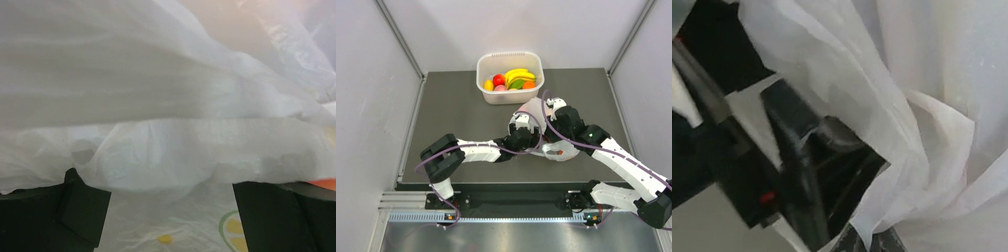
the depth at the spot at pixel <969, 92> in centimetres? The camera is 29.3 centimetres from the spot at pixel <969, 92>.
Of the two, the spot at pixel <1002, 130> and the spot at pixel <718, 174>, which one is farther back? That's the spot at pixel <1002, 130>.
How far away from the viewer does the spot at pixel <950, 138> sit in centimetres? I'd estimate 27.8 centimetres.
